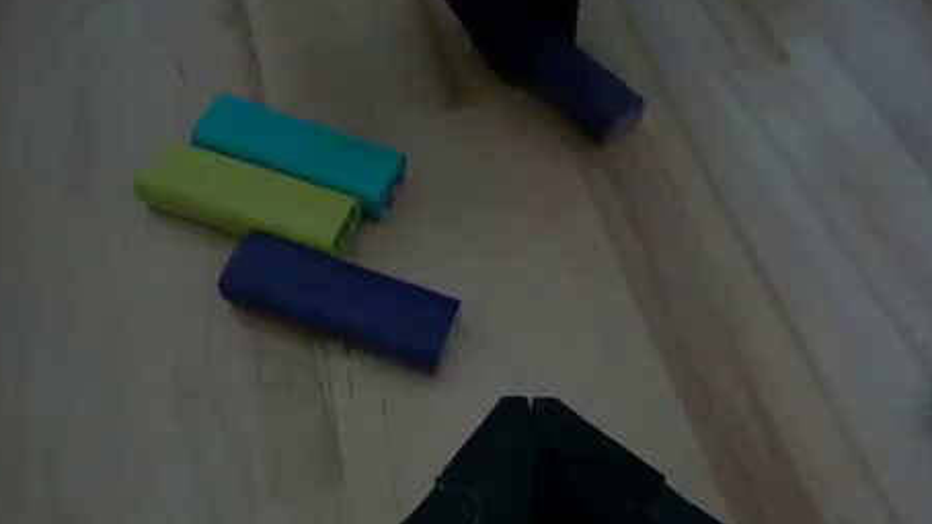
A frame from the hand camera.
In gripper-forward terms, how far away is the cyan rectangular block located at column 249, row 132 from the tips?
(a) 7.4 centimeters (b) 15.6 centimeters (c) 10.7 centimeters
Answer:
(b)
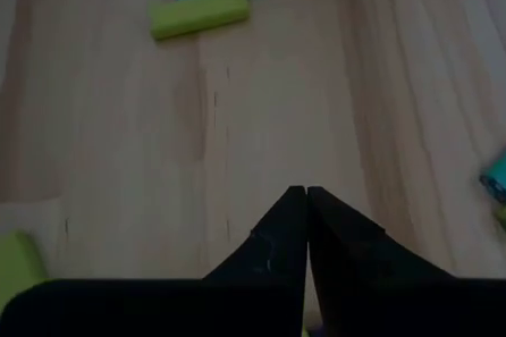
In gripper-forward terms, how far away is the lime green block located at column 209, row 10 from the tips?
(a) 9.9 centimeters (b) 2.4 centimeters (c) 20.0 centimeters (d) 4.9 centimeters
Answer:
(c)
